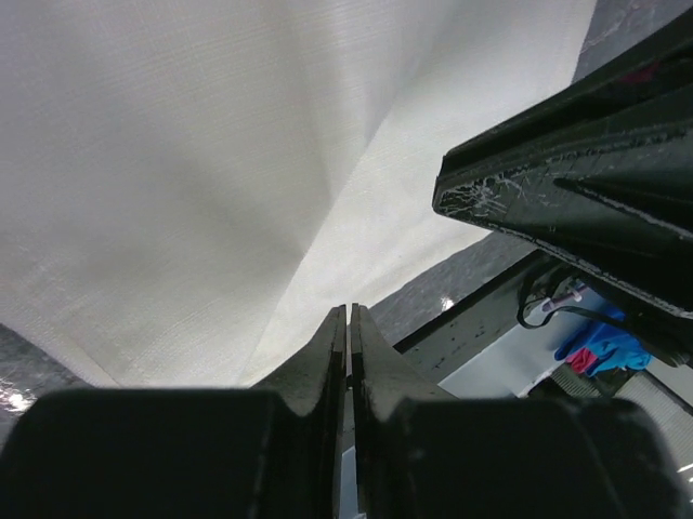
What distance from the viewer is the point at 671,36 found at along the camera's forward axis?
0.310 ft

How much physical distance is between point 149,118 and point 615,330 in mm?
830

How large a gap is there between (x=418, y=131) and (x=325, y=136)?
0.046 m

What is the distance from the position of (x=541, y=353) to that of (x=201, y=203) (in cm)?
64.7

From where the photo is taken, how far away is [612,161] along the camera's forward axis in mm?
98

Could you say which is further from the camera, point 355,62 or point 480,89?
point 480,89

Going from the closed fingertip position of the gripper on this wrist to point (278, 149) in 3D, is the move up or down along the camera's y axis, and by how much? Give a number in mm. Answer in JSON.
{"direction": "up", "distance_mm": 56}

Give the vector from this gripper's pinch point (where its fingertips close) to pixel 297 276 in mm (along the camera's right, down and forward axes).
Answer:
(-23, -12, 43)

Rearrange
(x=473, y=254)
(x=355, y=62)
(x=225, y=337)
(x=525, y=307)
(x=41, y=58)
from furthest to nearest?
(x=525, y=307) > (x=473, y=254) > (x=225, y=337) > (x=355, y=62) > (x=41, y=58)

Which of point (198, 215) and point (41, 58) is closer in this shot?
point (41, 58)

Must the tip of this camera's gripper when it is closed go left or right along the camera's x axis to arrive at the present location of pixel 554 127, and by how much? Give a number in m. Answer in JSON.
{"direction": "right", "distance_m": 0.054}

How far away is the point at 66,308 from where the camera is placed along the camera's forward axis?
0.442 ft

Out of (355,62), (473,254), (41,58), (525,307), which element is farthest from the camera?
(525,307)

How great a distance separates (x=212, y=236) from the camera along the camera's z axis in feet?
0.492

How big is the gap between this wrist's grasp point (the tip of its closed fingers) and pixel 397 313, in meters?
0.135

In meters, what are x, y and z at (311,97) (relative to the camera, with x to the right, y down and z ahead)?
(-0.013, -0.053, 0.137)

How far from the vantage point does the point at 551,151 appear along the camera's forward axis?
0.102 m

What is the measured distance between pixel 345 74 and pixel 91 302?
0.369 feet

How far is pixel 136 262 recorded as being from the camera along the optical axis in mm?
139

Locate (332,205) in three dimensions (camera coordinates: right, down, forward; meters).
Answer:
(-0.008, -0.023, 0.176)

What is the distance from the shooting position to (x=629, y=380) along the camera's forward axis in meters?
3.942

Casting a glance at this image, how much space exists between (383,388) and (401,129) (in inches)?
4.71

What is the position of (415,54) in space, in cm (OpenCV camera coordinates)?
(2.2, -7.4, 15.0)

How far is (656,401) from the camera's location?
12.423ft

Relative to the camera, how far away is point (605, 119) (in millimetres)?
95

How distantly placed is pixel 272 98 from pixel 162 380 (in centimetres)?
13.0

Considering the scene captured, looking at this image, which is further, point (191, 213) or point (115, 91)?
point (191, 213)
